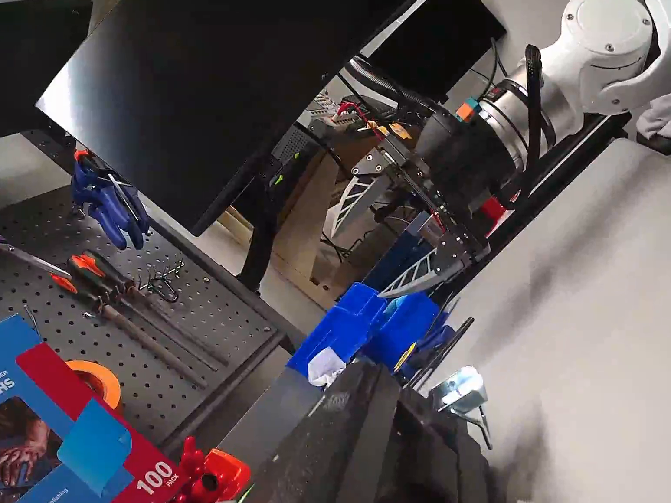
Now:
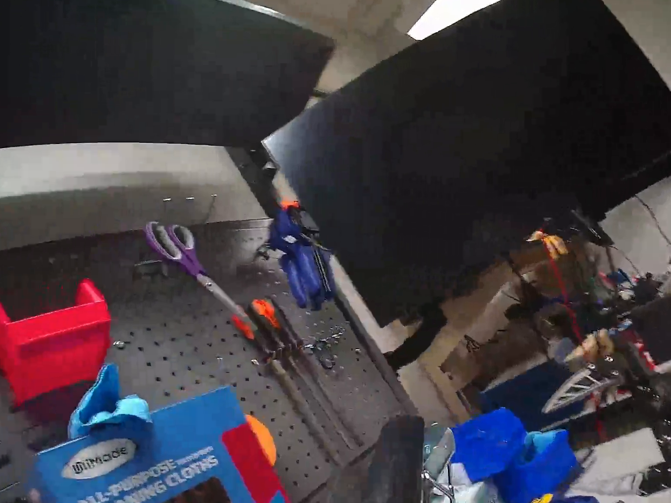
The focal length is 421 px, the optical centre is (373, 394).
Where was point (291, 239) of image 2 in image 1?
[91, 187]
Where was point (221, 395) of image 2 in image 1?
[11, 325]
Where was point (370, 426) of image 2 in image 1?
[235, 346]
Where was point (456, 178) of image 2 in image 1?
[220, 68]
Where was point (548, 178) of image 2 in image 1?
[311, 39]
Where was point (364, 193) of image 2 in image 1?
[138, 112]
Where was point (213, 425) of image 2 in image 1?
[5, 352]
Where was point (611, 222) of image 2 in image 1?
[456, 102]
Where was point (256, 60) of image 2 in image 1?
[20, 43]
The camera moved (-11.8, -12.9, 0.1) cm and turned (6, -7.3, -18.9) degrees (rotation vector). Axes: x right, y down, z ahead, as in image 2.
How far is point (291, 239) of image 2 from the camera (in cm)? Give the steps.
Same point in image 1: (91, 187)
Lens distortion: too large to triangulate
Estimated depth ~ 71.5 cm
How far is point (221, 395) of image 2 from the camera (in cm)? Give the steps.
Same point in image 1: (11, 325)
Lens distortion: too large to triangulate
Estimated depth ~ 40.1 cm
